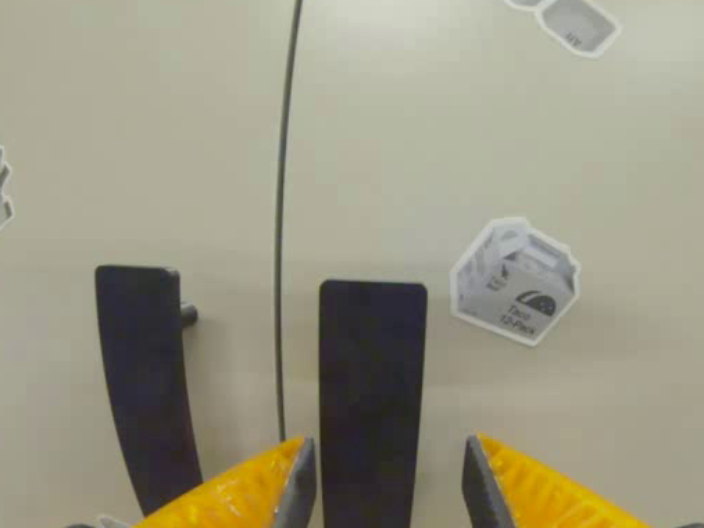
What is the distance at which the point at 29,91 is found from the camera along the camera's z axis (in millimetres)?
154

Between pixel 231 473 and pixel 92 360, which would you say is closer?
pixel 231 473

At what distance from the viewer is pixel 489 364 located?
0.490ft

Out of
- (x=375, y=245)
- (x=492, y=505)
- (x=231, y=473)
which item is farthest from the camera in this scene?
(x=375, y=245)

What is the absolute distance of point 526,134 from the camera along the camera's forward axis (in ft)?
0.468

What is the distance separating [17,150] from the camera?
0.156 metres

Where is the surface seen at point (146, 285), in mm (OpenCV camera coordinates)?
(-62, 7, 123)

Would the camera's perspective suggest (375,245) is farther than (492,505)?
Yes

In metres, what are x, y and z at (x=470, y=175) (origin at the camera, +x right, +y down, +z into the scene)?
(0.040, -0.034, 0.145)

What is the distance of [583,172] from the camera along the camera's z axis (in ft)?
0.465

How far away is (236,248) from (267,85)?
0.068 metres

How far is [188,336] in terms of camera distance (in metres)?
0.158

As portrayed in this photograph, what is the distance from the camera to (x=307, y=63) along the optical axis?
0.147 meters

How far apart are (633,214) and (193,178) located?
16.3 cm

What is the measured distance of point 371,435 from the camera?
123 millimetres

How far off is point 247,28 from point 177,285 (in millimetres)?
113

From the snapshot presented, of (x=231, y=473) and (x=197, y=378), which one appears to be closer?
(x=231, y=473)

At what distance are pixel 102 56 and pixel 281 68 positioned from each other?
0.279 ft

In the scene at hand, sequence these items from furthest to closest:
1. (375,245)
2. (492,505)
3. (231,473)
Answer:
(375,245)
(231,473)
(492,505)

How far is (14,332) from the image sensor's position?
0.163m

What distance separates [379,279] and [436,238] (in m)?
0.025

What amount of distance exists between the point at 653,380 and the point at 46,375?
26.3cm

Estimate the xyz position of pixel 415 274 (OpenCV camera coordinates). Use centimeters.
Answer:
(2.2, 0.4, 14.9)
